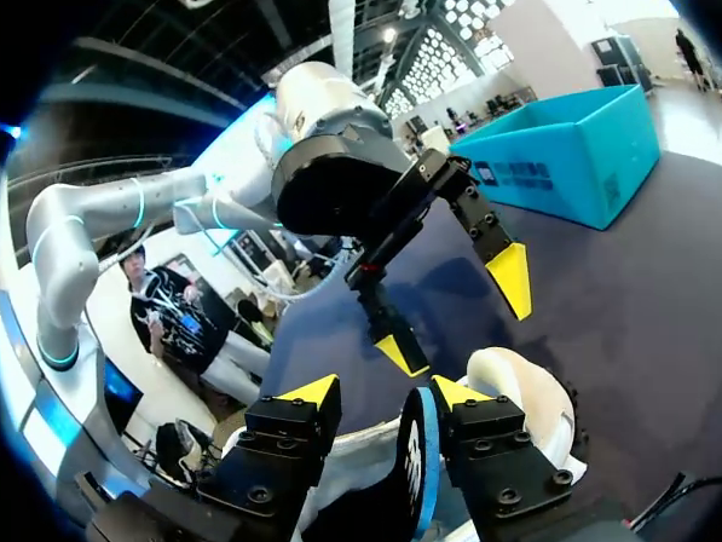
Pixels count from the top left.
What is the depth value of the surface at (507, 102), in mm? 4693 mm
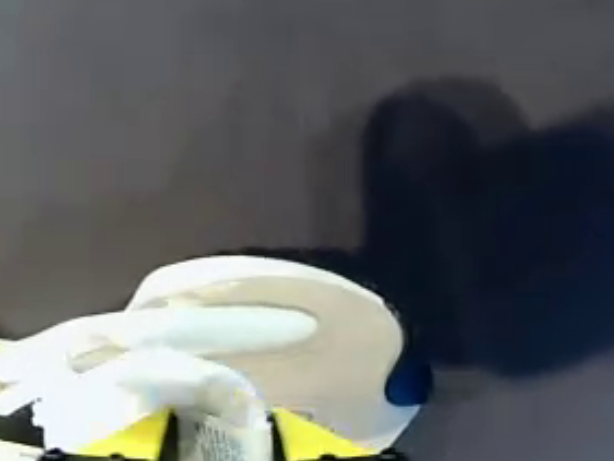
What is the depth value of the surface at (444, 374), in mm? 190 mm
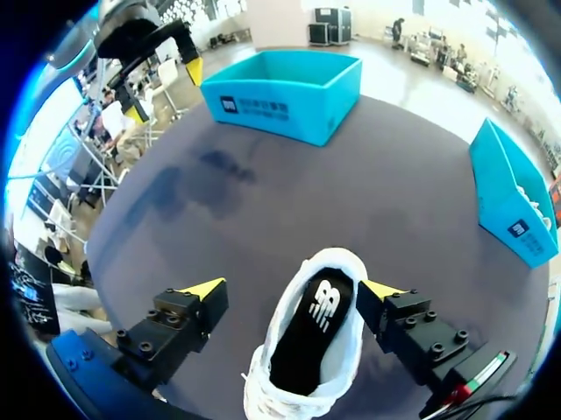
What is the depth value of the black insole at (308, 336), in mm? 186 mm
